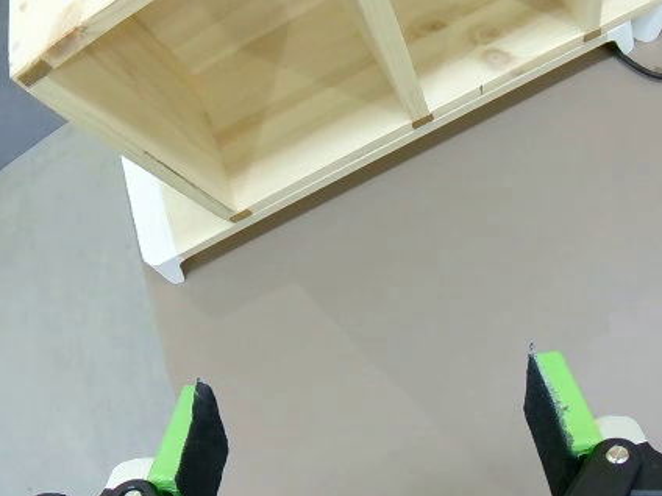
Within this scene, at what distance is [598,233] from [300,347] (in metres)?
0.30

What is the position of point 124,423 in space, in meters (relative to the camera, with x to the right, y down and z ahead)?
(-0.591, 0.512, 1.507)

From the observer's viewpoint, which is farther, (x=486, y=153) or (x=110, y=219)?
(x=110, y=219)

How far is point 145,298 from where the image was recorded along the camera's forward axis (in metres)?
1.59

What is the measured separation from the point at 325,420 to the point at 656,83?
18.40 inches

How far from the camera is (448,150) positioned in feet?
1.78

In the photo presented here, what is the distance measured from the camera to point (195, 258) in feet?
1.98

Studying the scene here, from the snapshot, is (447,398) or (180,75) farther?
(180,75)

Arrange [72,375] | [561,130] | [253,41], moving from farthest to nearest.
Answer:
[72,375] → [253,41] → [561,130]

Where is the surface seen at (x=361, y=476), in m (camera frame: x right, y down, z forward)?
(0.029, 0.210, 0.491)

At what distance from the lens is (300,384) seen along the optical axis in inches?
20.93

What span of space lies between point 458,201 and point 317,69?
188 millimetres

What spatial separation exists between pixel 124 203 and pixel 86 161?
0.876ft

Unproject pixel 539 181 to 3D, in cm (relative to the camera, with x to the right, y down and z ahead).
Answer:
(19.7, -6.1, 50.9)

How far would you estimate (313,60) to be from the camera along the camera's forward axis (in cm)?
54.3

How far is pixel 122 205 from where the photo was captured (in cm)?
170.0

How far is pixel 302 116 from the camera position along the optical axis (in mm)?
528

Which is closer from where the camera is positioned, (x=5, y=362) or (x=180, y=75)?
(x=180, y=75)

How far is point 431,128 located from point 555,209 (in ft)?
0.45

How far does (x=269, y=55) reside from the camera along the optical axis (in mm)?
561

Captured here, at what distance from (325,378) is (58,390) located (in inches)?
55.64

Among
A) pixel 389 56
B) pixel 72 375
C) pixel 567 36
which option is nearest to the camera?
pixel 389 56

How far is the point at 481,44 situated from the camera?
1.586 feet
